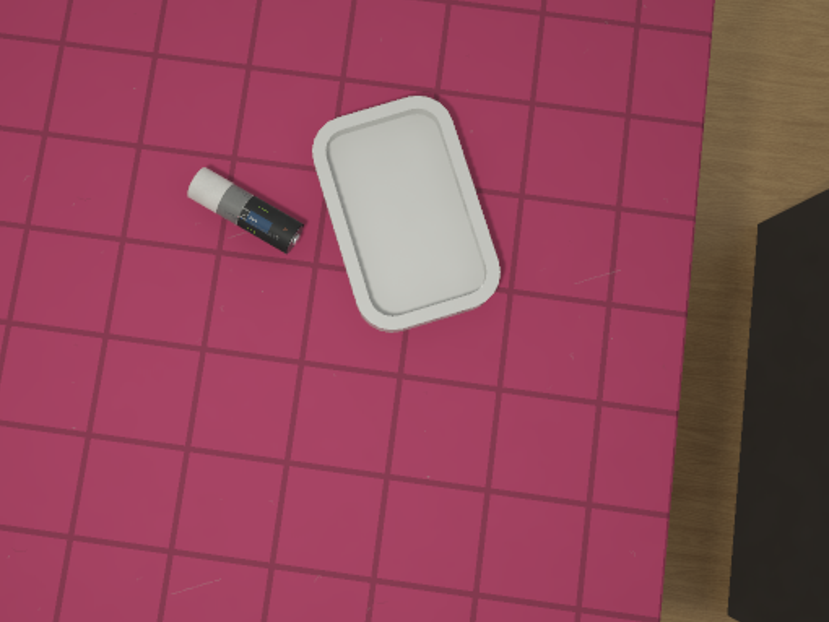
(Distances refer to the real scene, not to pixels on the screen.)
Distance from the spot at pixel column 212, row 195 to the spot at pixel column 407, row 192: 11.7cm
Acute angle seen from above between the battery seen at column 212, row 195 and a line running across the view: 30°
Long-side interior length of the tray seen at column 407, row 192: 11.8cm
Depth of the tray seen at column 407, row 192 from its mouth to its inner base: 1.1cm
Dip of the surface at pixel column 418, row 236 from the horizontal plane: 0°
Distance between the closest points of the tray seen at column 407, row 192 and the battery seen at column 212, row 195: 1.7cm
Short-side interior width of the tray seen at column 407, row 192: 7.1cm
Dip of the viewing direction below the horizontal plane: 83°
